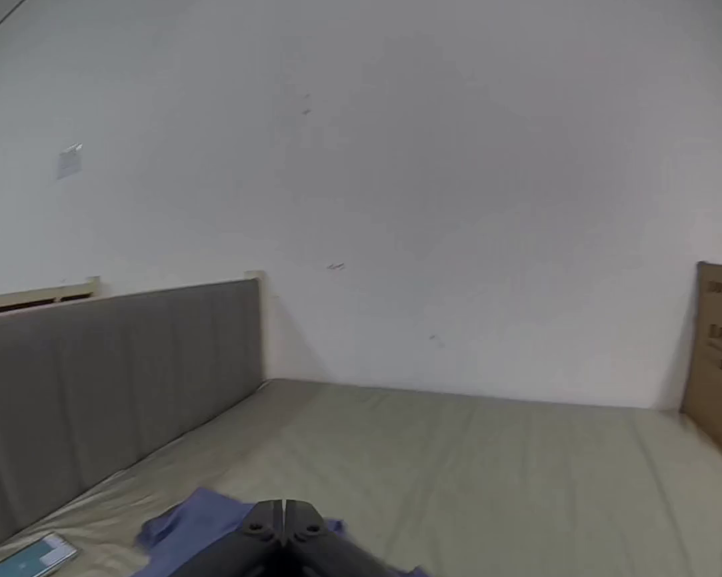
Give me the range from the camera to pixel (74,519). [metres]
0.411 metres

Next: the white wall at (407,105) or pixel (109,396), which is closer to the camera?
Pixel (109,396)

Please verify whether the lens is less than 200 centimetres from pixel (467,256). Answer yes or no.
Yes

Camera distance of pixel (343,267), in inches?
48.8 inches

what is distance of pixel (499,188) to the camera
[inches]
44.1 inches

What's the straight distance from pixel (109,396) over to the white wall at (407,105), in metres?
1.168 metres

